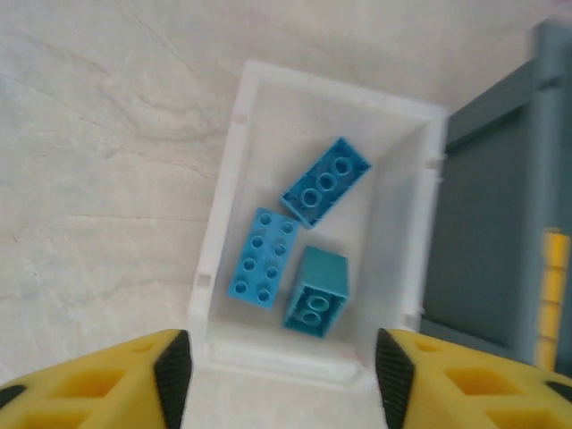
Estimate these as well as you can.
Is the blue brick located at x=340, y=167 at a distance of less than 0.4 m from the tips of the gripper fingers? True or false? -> True
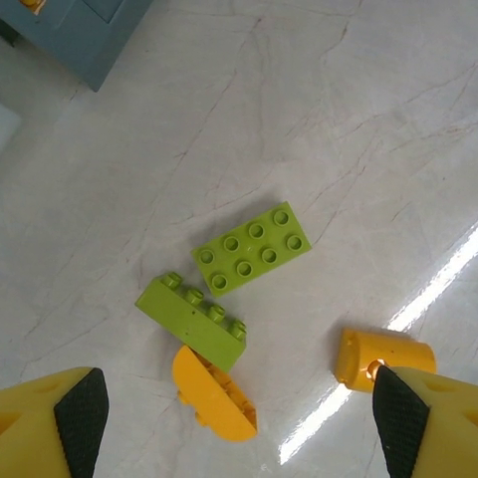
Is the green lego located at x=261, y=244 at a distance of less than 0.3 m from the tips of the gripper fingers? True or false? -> True
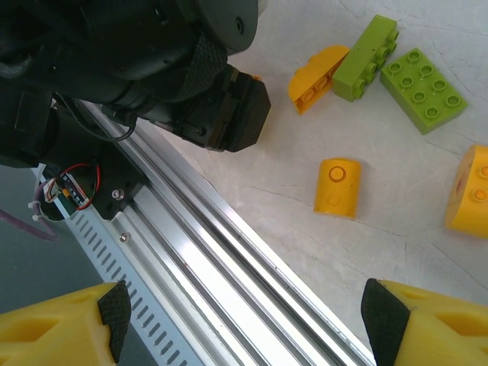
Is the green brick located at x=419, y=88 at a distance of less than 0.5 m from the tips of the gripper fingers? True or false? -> True
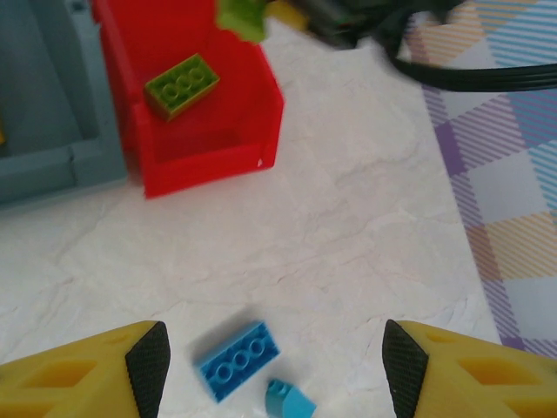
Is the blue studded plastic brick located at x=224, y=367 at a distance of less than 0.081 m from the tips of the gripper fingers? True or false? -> False
